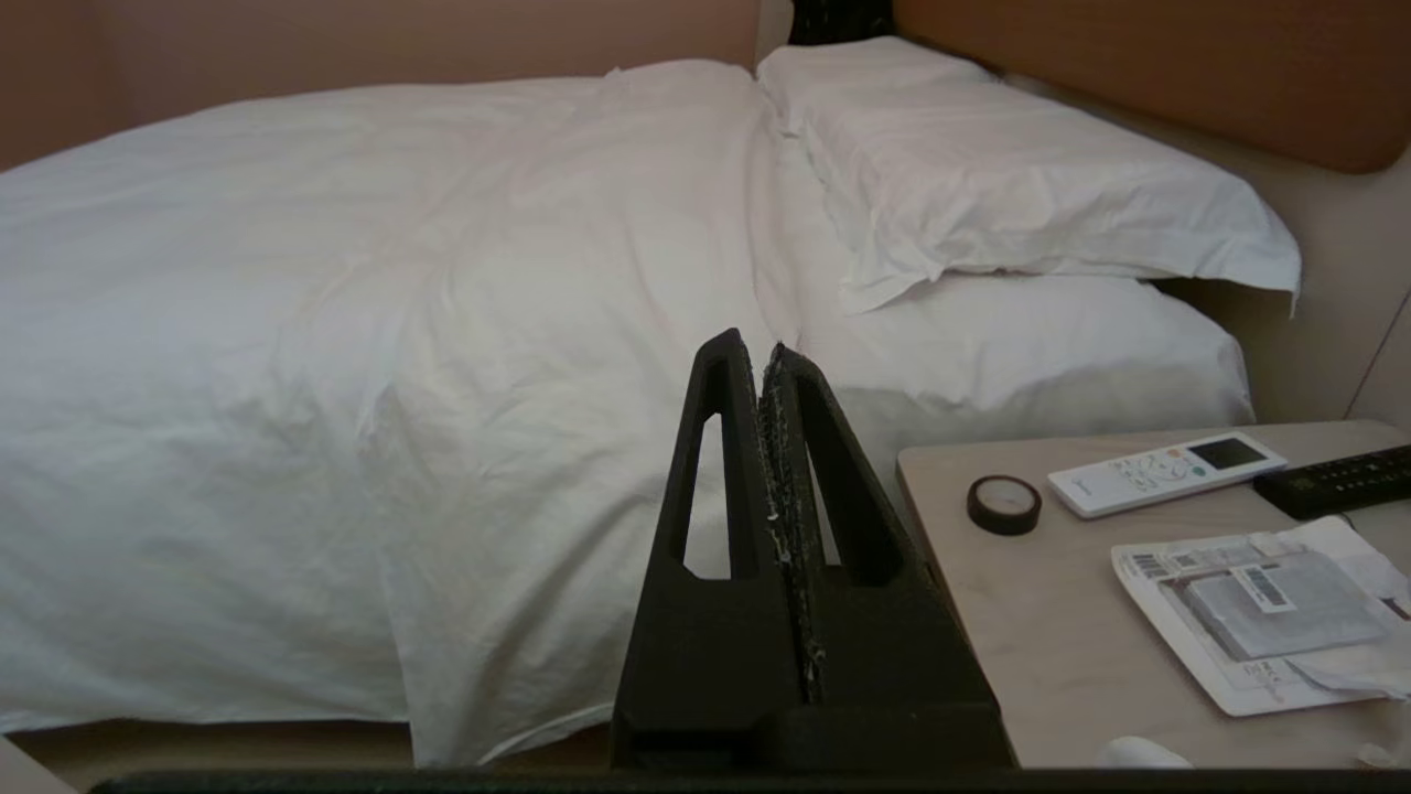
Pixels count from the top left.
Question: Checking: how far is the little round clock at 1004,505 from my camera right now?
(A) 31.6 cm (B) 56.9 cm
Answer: B

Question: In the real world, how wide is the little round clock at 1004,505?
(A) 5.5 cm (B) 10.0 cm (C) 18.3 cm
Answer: A

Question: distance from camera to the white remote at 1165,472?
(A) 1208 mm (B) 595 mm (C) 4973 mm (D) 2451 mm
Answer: B

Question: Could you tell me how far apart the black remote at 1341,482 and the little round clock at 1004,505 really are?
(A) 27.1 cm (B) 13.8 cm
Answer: A

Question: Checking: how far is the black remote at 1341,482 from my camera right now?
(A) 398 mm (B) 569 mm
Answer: B

